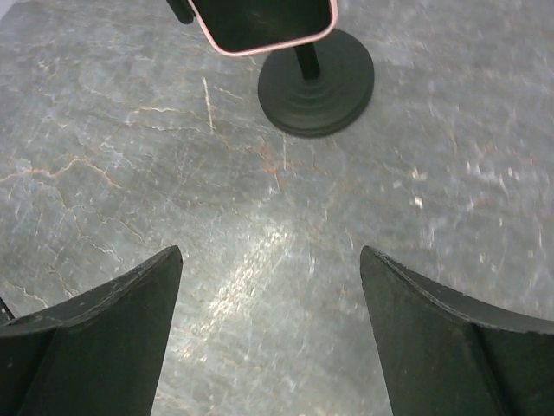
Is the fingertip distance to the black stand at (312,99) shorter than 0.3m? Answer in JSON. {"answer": true}
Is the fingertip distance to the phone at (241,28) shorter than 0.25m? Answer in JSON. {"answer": true}
